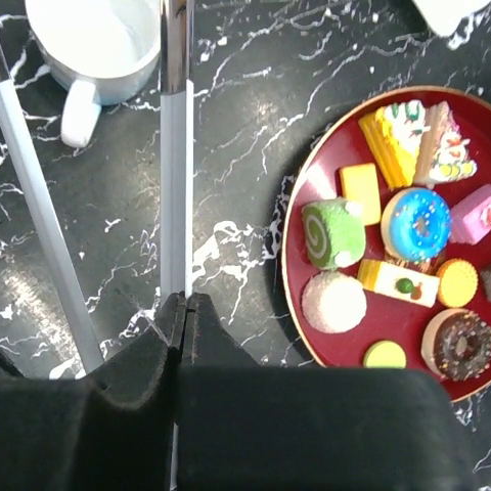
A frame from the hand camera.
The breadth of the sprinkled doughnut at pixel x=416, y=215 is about 6.5 cm.
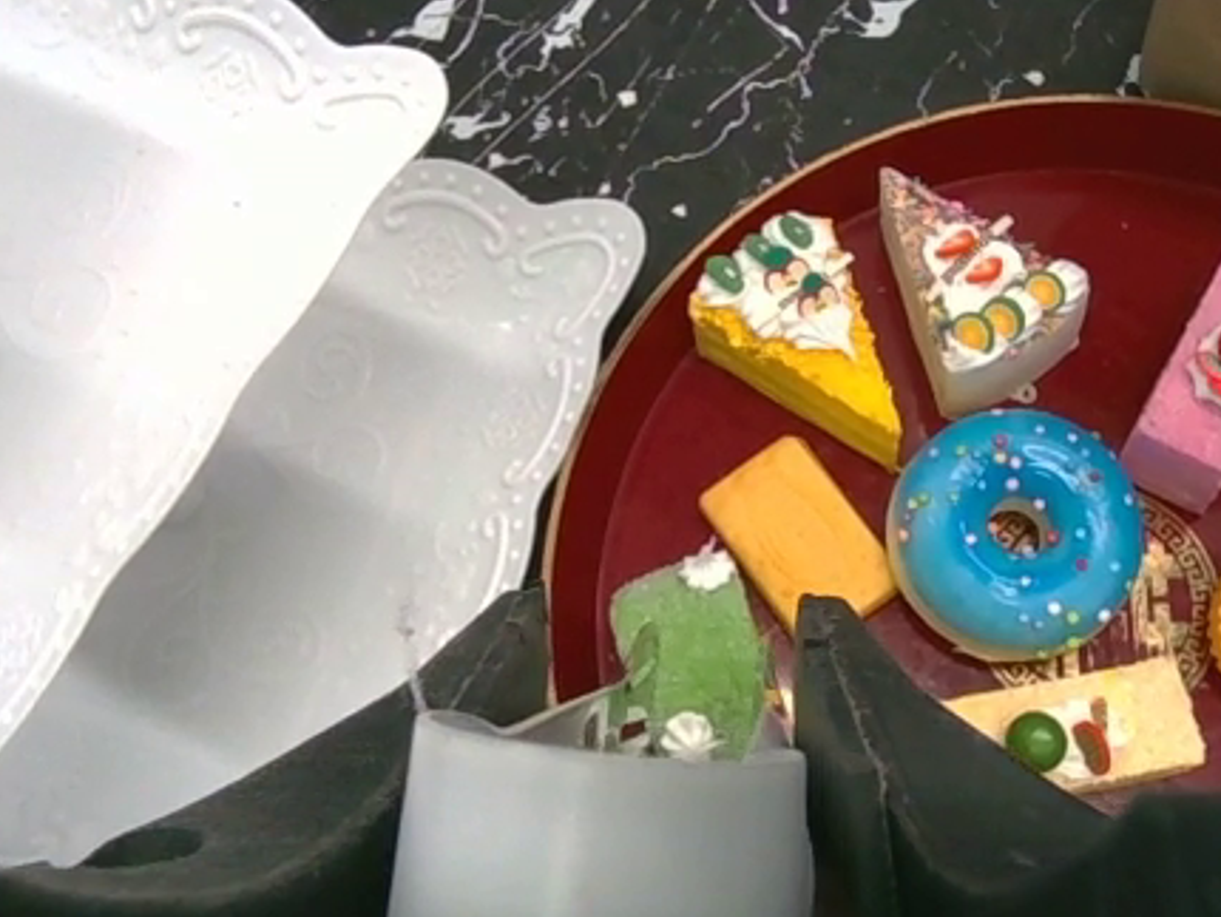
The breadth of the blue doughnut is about 6.8 cm.
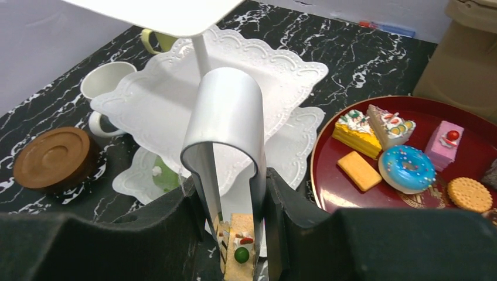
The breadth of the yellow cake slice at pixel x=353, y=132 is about 4.6 cm.
